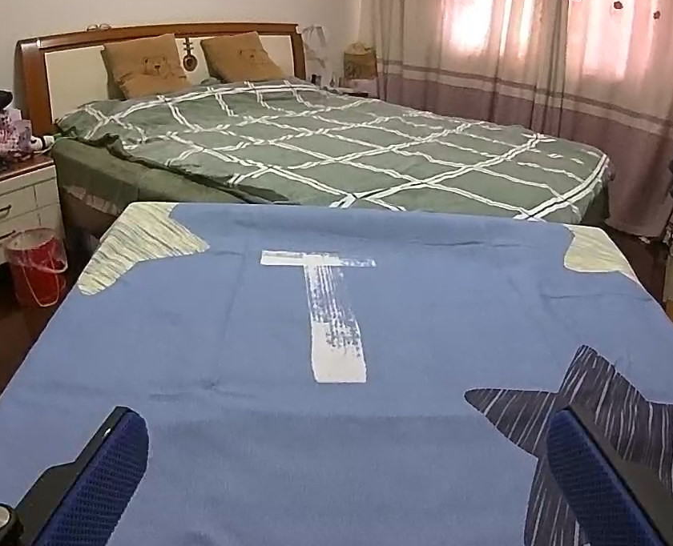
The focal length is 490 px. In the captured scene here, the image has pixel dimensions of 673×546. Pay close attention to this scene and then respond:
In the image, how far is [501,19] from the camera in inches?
114.62

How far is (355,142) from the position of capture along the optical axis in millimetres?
1861

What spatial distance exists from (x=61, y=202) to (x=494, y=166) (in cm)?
178.8

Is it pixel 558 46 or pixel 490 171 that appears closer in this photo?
pixel 490 171

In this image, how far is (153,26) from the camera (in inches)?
91.13

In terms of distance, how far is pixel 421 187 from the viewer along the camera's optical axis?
4.491 feet

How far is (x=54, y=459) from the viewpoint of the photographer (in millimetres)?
262

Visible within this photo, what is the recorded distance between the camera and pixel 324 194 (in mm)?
1262

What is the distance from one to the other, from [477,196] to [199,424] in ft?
3.902

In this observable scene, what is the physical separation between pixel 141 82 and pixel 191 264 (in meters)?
2.097

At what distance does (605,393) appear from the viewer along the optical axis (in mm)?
345

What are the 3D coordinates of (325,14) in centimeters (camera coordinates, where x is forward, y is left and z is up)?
(335.0, 8.4, 194.2)

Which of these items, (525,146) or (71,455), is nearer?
(71,455)

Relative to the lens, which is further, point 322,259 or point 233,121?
point 233,121

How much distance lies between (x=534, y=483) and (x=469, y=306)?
212 millimetres

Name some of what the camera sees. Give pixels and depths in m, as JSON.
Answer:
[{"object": "green checked cover", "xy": [345, 151], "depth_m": 1.736}, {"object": "blue-covered table", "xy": [345, 457], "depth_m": 0.291}, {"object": "red bucket", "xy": [33, 264], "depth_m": 1.679}]

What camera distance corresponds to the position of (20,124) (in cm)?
179.1

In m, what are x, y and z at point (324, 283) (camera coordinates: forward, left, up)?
(0.483, 0.012, -0.011)
